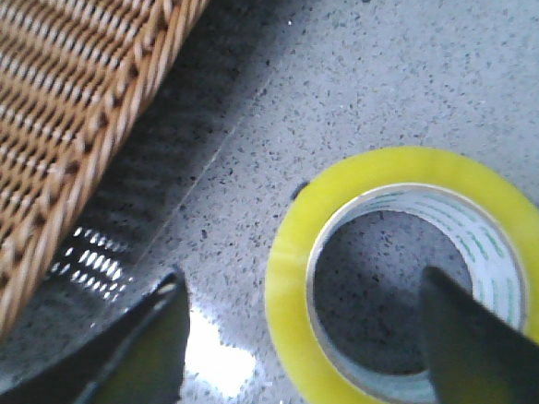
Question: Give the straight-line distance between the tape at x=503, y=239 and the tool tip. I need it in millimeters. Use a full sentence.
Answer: The distance separating the tape at x=503, y=239 from the fingertips is 101 mm.

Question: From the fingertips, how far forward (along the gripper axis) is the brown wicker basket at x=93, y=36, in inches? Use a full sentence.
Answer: The forward offset of the brown wicker basket at x=93, y=36 from the gripper's fingertips along the approach axis is 6.0 in.

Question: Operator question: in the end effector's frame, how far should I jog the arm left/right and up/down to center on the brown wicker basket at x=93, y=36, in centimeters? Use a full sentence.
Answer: Aligning the claw with the brown wicker basket at x=93, y=36 in gripper coordinates takes 10.6 cm to the left and 5.7 cm up.

